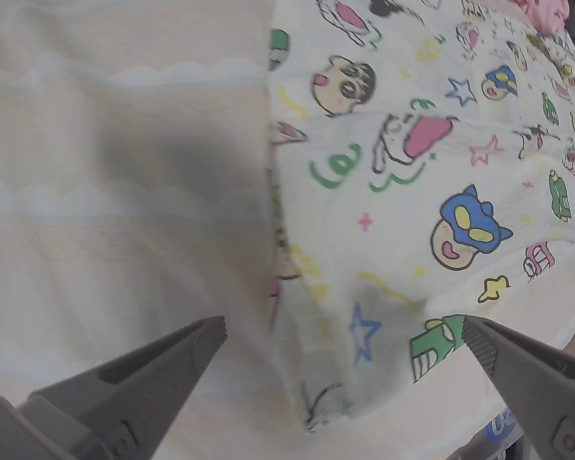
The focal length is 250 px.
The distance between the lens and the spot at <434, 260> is 10.9 centimetres.
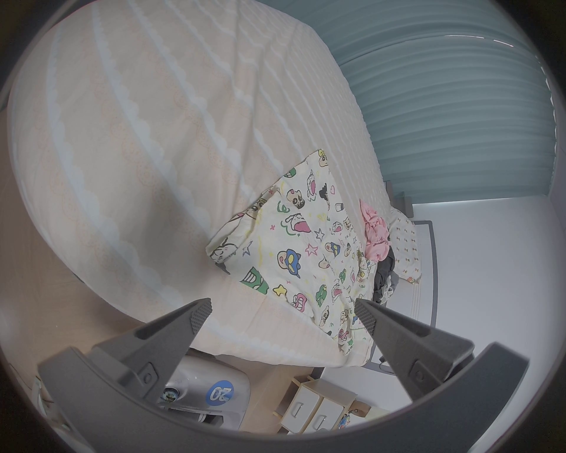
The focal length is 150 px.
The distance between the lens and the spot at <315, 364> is 33.3 centimetres.
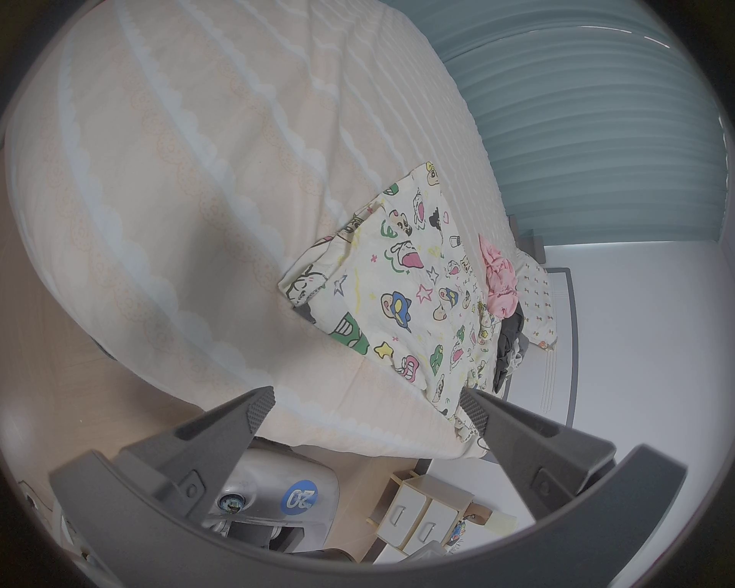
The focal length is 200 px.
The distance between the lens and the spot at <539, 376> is 92.3 centimetres.
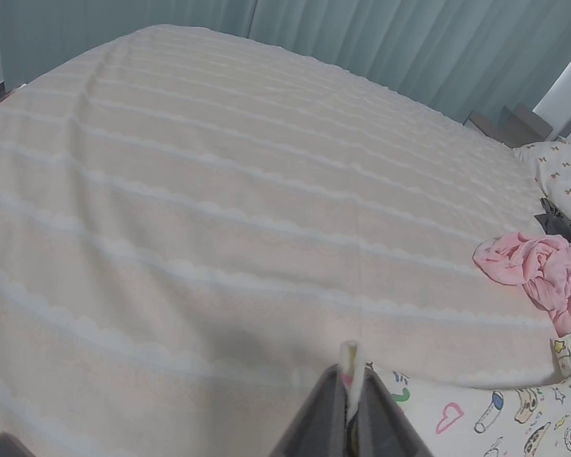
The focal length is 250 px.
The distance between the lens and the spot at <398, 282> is 25.1 centimetres.
